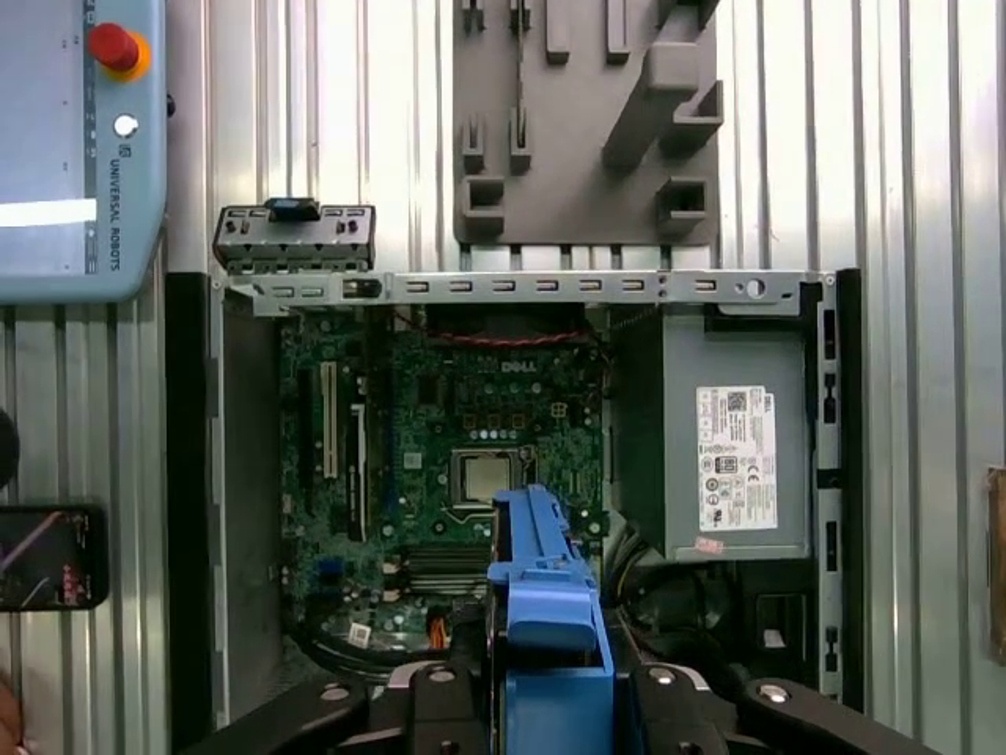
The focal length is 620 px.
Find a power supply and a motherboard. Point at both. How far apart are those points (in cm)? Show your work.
Power supply: pixel (731, 456), depth ≈ 33.4 cm
Motherboard: pixel (456, 456), depth ≈ 46.7 cm
Difference in the image plane ≈ 15.9 cm
Depth difference = 46.7 − 33.4 = 13.3 cm
Distance = √(difference in the image plane² + depth difference²) = √(15.9² + 13.3²) = 20.7 cm
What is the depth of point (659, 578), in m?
0.480
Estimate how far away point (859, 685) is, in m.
0.323
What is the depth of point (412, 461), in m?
0.469
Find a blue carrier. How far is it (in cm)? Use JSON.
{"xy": [546, 606], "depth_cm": 12.1}
